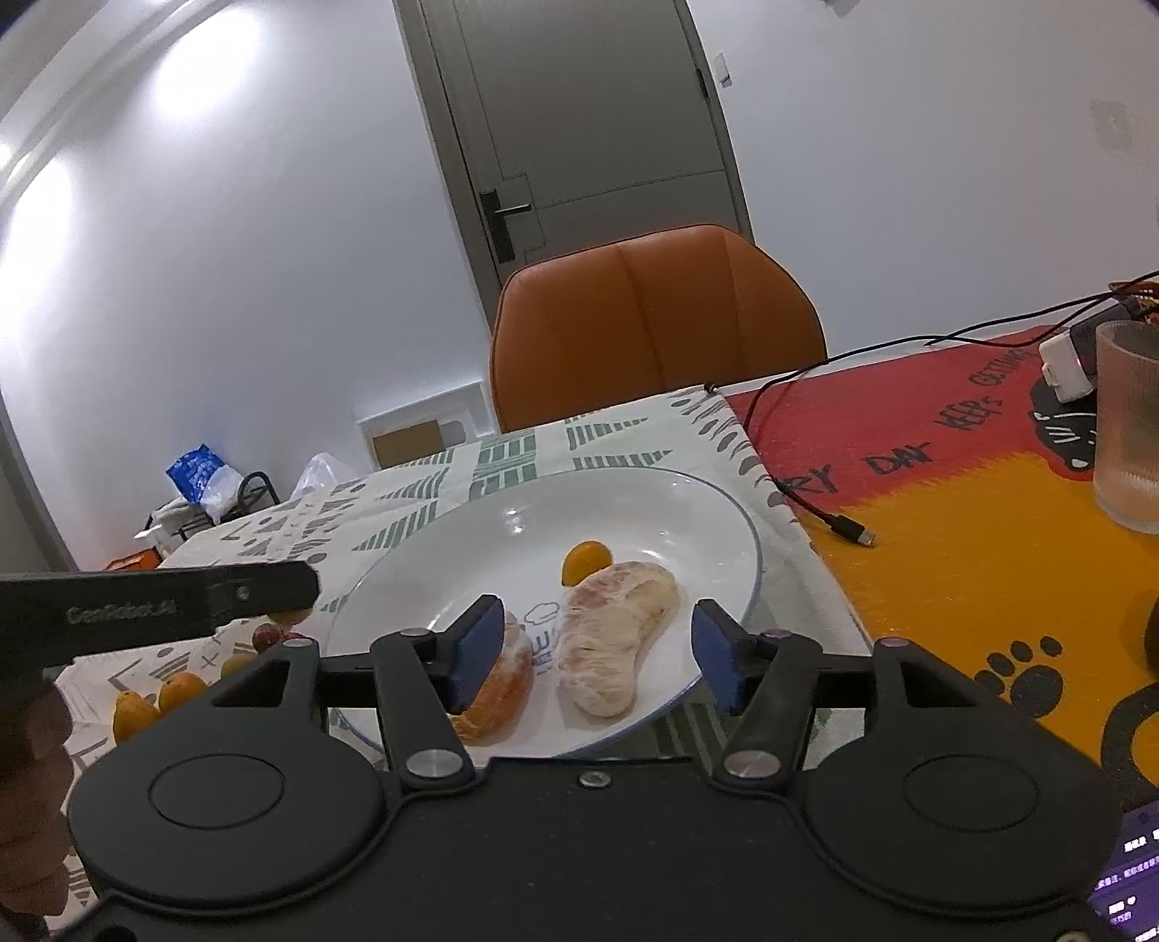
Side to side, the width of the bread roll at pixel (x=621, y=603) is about 3.6 cm.
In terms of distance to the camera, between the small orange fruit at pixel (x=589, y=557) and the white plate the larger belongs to the white plate.
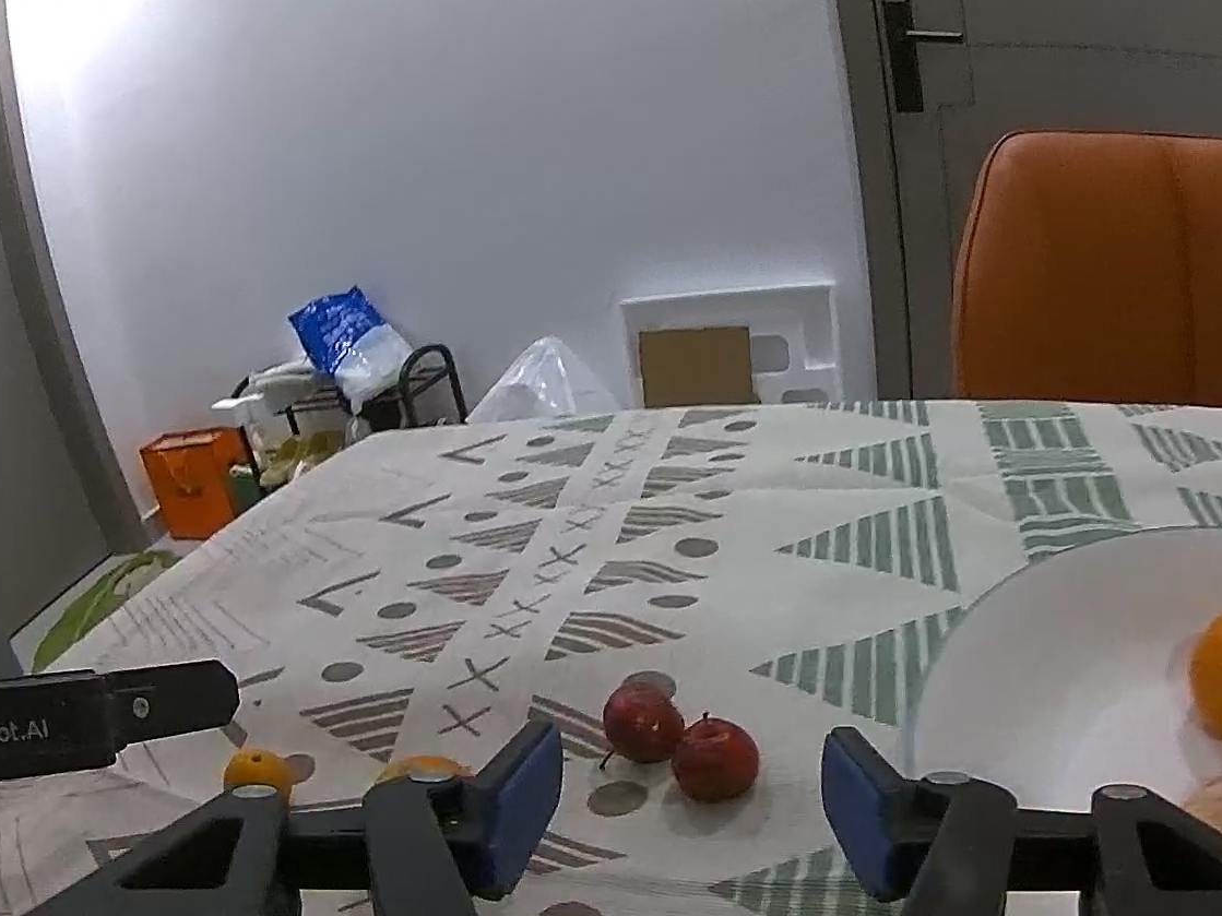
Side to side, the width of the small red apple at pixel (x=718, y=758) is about 2.4 cm.
